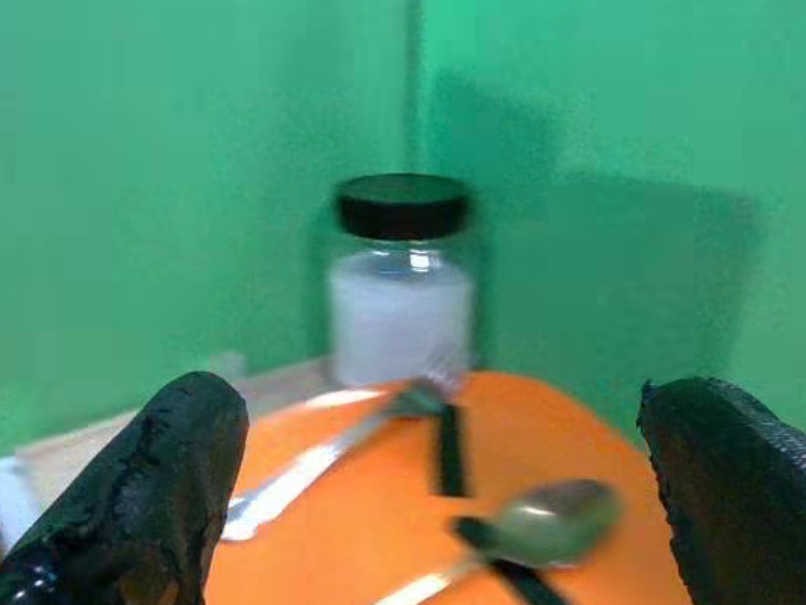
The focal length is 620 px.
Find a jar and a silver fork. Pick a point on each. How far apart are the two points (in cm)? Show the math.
Jar: at (400, 285), depth ≈ 40.4 cm
Silver fork: at (427, 393), depth ≈ 36.6 cm
Difference across the image ≈ 7.0 cm
Depth difference = 40.4 - 36.6 = 3.8 cm
Total distance = √(difference across the image² + depth difference²) = √(7.0² + 3.8²) = 8.0 cm
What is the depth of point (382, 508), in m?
0.294
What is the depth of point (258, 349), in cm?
47.3
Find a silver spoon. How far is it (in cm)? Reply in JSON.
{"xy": [549, 528], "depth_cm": 27.5}
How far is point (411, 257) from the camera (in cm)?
39.8
